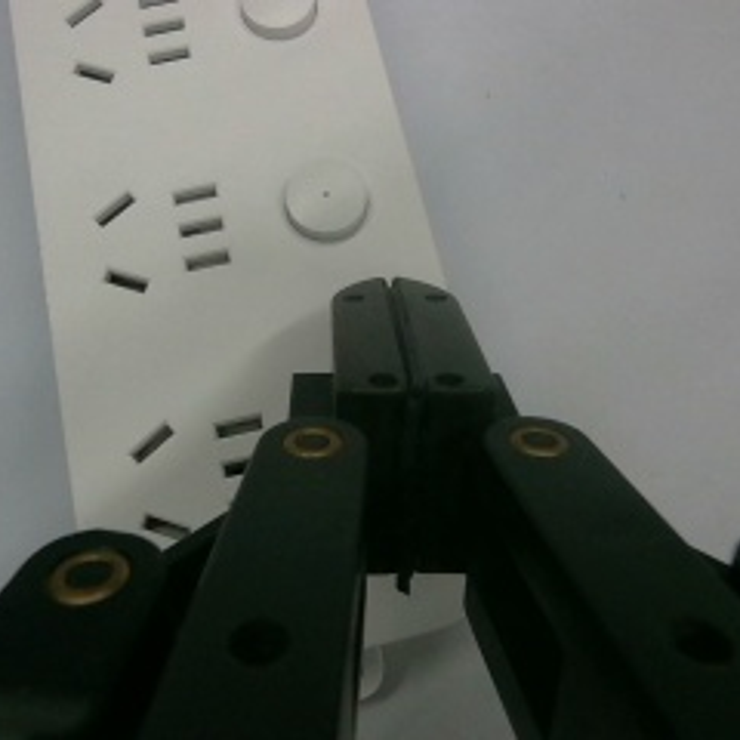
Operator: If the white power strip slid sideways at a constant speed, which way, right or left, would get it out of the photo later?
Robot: right
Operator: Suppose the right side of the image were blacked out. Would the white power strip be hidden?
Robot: no
